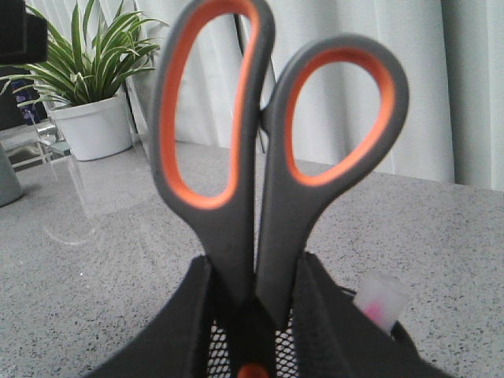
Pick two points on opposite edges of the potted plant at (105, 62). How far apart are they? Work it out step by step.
Real span ≈ 31.7 cm
Edge pixels: (56, 122), (143, 18)
Span in pixels = √((143 − 56)² + (122 − 18)²) = 136 px
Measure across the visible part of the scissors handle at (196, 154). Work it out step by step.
Real span ≈ 3.3 cm
Edge pixels: (151, 150), (253, 159)
Span in pixels = √((253 − 151)² + (159 − 150)²) = 102 px
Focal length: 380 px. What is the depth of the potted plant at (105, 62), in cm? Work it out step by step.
Depth = focal length × real span / span in pixels = 380 × 31.7 / 136 = 88.6 cm
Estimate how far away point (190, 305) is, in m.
0.085
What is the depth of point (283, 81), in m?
0.125
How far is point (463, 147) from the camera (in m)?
0.455
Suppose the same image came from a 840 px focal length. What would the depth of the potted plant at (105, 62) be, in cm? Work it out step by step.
Depth = focal length × real span / span in pixels = 840 × 31.7 / 136 = 195.8 cm
